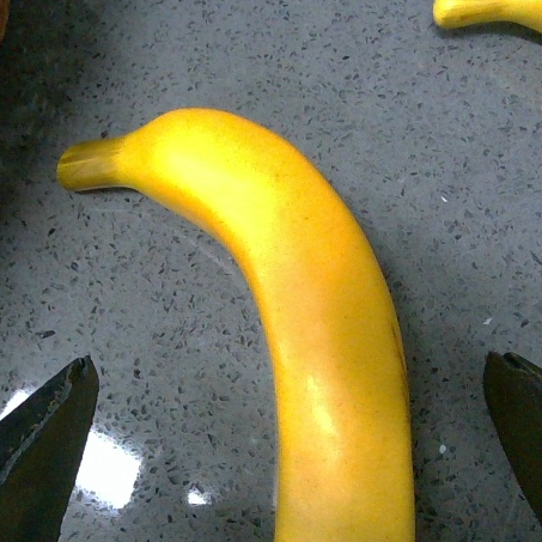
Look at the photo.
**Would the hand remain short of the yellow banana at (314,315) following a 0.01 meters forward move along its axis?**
Yes.

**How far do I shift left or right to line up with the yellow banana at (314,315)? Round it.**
Right: 1 centimeter.

